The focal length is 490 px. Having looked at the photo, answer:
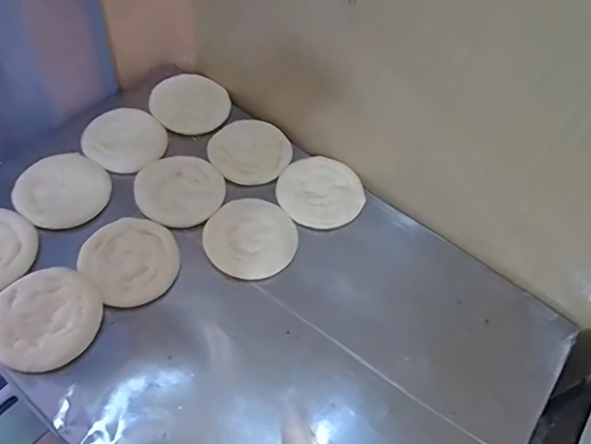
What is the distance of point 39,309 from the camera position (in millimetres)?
677

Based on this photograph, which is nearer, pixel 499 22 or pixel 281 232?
pixel 499 22

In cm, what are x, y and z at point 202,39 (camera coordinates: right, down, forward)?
(-19.1, -37.1, 99.1)

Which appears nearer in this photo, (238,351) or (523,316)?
(238,351)

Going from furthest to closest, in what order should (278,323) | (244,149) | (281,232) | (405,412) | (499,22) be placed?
(244,149), (281,232), (278,323), (405,412), (499,22)

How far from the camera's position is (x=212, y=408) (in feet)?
2.142

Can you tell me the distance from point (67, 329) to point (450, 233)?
24.45 inches

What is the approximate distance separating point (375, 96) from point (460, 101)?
186 millimetres

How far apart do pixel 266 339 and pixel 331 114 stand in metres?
0.459

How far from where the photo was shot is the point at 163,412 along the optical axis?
632 millimetres

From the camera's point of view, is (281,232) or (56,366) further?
(281,232)

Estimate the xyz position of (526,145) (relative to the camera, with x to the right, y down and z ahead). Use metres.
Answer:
(0.293, -0.097, 0.646)

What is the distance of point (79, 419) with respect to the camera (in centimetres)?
60.9

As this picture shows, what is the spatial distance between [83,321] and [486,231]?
61.4cm

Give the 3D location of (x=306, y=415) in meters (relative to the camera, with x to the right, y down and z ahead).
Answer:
(0.014, 0.262, 0.668)

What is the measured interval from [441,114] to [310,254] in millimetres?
290

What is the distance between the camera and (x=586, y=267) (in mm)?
710

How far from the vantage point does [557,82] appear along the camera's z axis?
58.9 cm

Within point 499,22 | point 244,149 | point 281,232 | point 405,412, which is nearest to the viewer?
point 499,22

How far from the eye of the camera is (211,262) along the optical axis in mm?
774

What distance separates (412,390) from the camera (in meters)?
0.690

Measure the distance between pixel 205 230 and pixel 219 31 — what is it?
16.64 inches

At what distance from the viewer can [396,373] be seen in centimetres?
70.3
